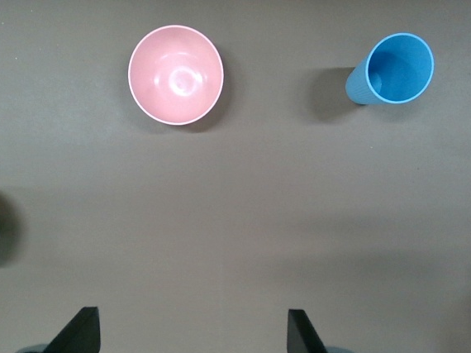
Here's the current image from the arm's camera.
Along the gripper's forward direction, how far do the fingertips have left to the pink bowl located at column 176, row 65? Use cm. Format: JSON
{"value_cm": 34.7}

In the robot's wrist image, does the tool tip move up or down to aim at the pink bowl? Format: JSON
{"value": "up"}

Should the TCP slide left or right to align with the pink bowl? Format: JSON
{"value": "left"}

